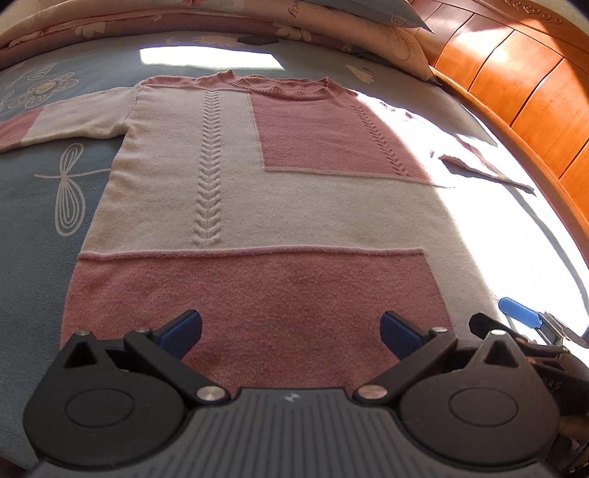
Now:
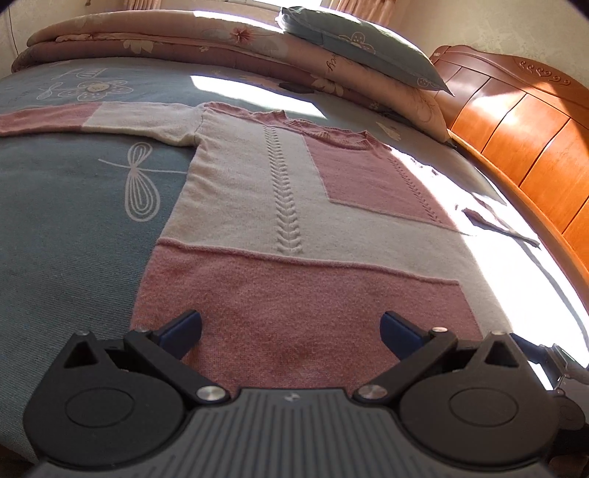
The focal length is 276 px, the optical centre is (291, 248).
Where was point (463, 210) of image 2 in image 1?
[440, 158]
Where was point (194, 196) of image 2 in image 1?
[113, 197]
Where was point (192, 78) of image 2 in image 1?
[141, 52]
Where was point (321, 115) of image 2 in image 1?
[279, 66]
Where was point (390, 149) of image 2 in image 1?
[356, 94]
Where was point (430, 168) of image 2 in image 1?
[403, 111]
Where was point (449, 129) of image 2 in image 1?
[432, 67]
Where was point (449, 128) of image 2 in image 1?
[432, 66]
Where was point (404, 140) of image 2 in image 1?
[377, 82]
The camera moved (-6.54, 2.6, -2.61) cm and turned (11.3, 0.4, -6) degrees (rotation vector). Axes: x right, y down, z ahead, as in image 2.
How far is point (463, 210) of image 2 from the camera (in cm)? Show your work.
In image 1: (440, 158)
Lens distortion: too large to triangulate
Depth by eye ≈ 43.4 cm
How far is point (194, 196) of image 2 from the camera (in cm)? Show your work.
In image 1: (113, 197)
Lens distortion: too large to triangulate
Depth by eye ≈ 23.0 cm
